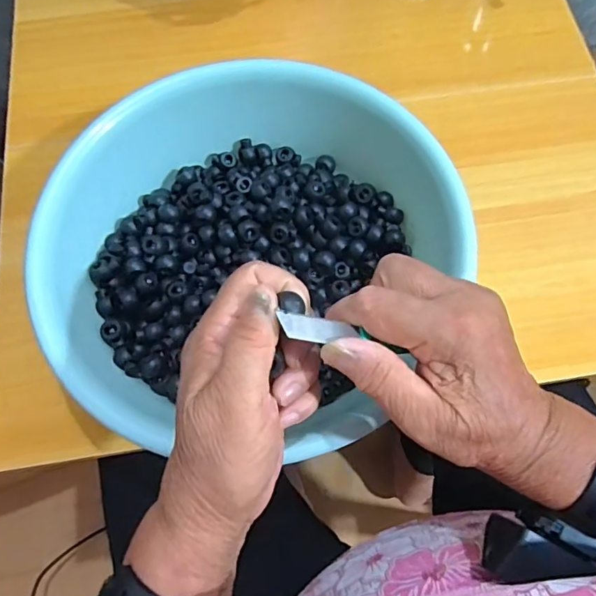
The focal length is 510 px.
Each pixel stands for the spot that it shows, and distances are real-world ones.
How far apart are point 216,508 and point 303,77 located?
318mm

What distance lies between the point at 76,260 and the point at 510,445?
0.32 metres

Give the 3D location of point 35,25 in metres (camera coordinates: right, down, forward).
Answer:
(-0.278, -0.289, 0.549)

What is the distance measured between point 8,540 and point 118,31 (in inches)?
31.03

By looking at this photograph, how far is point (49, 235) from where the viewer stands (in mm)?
355

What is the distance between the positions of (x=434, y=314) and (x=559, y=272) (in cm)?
27.2

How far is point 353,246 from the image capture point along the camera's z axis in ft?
1.33

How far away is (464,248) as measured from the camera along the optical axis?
349mm

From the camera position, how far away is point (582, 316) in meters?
0.43

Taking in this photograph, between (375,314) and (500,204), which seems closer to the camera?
(375,314)

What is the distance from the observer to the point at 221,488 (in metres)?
0.22

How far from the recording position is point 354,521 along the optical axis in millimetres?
825

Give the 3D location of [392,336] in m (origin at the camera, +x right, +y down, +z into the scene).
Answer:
(0.044, 0.018, 0.233)

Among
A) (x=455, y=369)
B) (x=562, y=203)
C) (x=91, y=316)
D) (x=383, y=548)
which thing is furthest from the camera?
(x=562, y=203)

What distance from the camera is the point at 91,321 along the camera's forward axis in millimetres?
370

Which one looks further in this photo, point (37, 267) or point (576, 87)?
point (576, 87)

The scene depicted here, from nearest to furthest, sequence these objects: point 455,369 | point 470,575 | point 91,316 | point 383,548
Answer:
point 455,369 → point 470,575 → point 383,548 → point 91,316

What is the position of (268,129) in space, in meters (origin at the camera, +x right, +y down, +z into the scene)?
(-0.026, -0.146, 0.442)

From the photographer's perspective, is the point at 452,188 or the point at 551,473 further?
the point at 452,188

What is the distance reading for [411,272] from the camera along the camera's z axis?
249mm

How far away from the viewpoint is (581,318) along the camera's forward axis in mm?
428

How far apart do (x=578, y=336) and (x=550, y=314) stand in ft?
0.10

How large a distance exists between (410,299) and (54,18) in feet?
1.76
